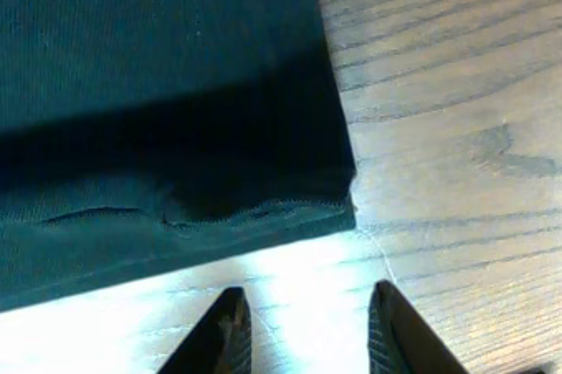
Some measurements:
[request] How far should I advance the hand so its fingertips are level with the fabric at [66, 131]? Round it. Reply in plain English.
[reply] Ignoring sideways offset, the fabric at [66, 131] is ahead of the fingertips along the gripper's pointing direction by 3 in.
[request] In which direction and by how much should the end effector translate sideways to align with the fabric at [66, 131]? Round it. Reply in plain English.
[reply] The lateral offset of the fabric at [66, 131] from the gripper fingertips is 3 in to the left.
